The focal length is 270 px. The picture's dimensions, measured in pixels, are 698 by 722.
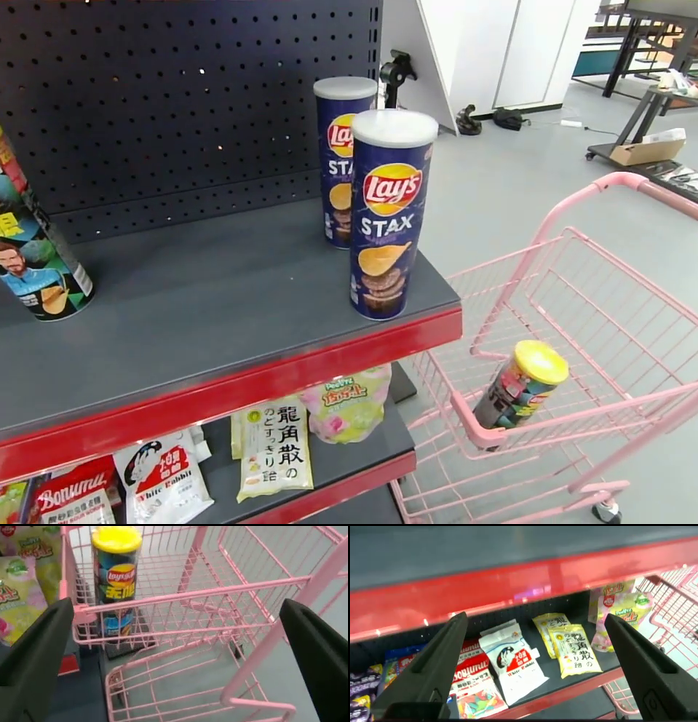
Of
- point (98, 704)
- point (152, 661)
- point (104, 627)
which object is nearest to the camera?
point (104, 627)

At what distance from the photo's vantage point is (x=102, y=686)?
98.0 cm

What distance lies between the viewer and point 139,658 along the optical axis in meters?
1.18

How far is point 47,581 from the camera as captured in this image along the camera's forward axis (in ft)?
2.22

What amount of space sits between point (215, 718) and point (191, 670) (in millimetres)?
200

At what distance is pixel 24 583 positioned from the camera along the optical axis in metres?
0.53

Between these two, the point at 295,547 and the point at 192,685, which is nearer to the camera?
the point at 192,685

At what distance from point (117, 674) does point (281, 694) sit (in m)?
0.62

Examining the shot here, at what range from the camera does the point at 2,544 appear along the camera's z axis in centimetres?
61.9

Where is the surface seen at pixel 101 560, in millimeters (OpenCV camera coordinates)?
(-101, -88, 373)

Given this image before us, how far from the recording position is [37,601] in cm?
56.4

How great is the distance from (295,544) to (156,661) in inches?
48.87

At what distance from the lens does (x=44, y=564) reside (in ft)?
2.13

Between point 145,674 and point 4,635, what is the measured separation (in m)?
0.60

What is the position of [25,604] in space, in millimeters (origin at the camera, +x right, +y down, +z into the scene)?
(-311, -41, 557)

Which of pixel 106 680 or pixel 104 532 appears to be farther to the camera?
pixel 106 680

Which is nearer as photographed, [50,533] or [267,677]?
[50,533]

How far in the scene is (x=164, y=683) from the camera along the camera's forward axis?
109.2 cm

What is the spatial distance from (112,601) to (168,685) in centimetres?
71.9

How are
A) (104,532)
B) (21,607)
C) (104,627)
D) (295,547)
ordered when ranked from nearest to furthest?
(104,532)
(104,627)
(21,607)
(295,547)

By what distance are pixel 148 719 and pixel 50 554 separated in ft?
2.12

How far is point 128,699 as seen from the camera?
1.03 metres

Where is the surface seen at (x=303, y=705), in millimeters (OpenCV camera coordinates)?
(463, 296, 1054)
